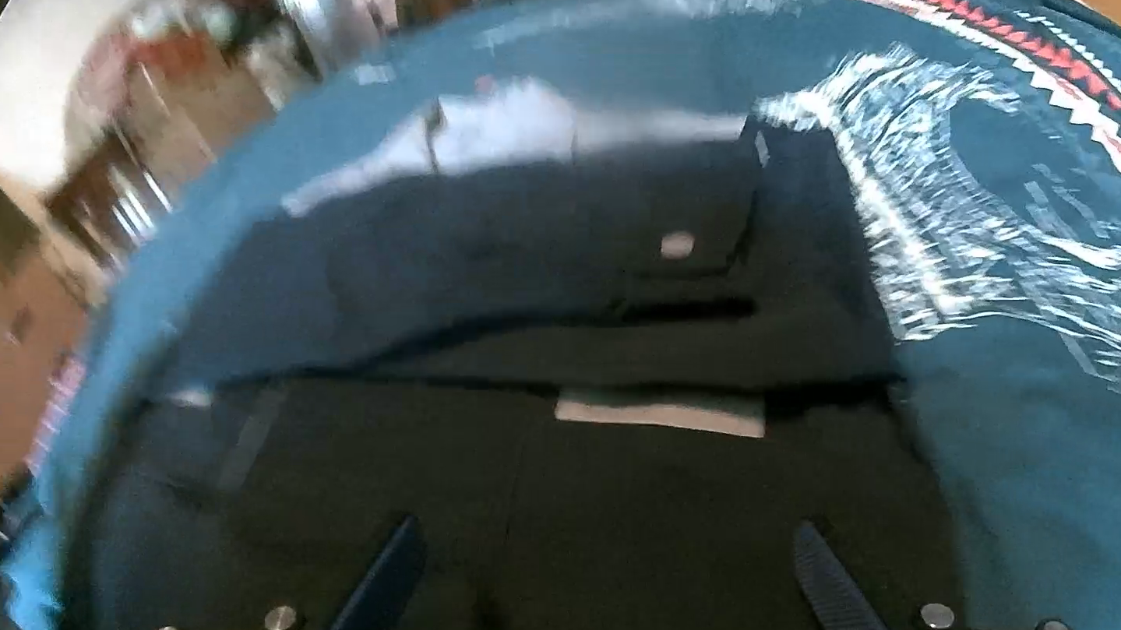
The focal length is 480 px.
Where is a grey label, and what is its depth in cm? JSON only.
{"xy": [660, 413], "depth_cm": 17.0}
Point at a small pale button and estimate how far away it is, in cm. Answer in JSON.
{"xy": [677, 245], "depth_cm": 21.2}
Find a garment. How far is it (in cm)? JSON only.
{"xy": [653, 529], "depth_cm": 14.5}
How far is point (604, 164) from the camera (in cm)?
26.8
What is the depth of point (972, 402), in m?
0.143
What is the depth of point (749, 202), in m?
0.224
